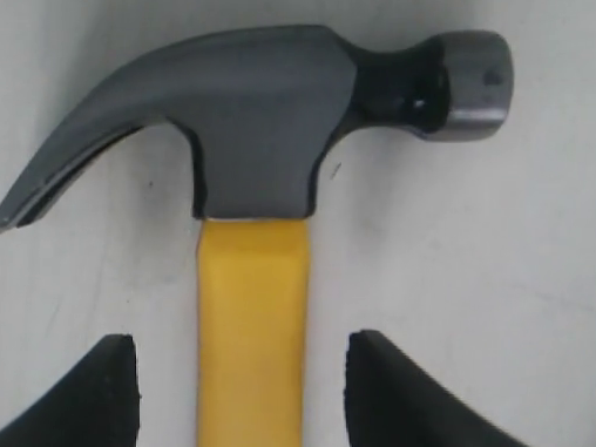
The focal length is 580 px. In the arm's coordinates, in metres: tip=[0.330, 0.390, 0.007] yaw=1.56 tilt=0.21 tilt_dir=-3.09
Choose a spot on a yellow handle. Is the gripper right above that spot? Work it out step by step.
Yellow handle: pixel (252, 309)
Going straight down, the gripper lands at: (243, 368)
Gap right in the image ≈ 0.001 m
Gap up in the image ≈ 0.013 m
Image right, in the arm's axes = (cos(yaw), sin(yaw)) = (cos(1.56), sin(1.56)) = (0.011, 1.000)
Image up, in the arm's axes = (-sin(yaw), cos(yaw)) = (-1.000, 0.011)
Move = gap right * image right + gap up * image up = 0.001 * (0.011, 1.000) + 0.013 * (-1.000, 0.011) = (-0.013, 0.001) m
Goal = tip + move = (0.330, 0.390) + (-0.013, 0.001) = (0.317, 0.391) m
Length of the move = sqrt((-0.013)^2 + 0.001^2) = 0.013 m
Lined up (within 0.02 m)? 0.013 < 0.02, so yes
